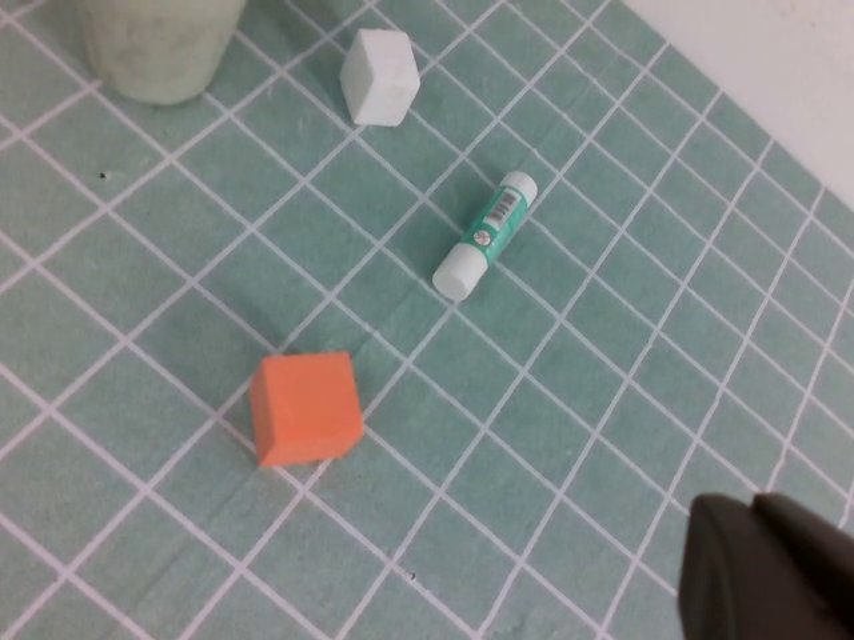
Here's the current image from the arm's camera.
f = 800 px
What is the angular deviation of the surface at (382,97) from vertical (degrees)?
Approx. 3°.

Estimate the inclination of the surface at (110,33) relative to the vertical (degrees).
Approx. 8°.

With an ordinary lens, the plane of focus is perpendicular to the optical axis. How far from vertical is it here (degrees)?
Approx. 57°.

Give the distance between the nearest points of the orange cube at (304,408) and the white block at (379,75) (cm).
Approx. 14.4 cm.

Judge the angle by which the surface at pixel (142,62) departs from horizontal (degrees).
Approx. 82°.

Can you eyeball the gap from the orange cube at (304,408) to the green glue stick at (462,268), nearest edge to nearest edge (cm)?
Approx. 8.2 cm.

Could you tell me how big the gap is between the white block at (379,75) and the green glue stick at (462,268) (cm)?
Approx. 6.1 cm.

